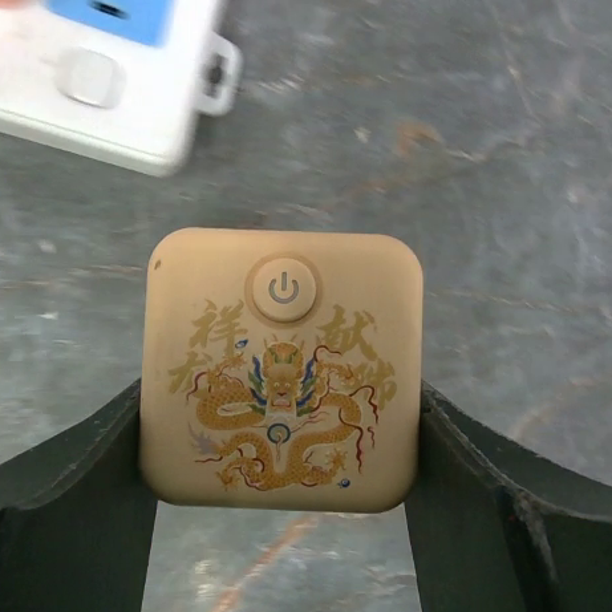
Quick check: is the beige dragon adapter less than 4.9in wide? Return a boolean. true
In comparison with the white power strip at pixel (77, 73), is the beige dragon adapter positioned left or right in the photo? right
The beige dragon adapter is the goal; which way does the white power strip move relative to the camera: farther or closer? closer
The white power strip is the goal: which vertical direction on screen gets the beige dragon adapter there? up
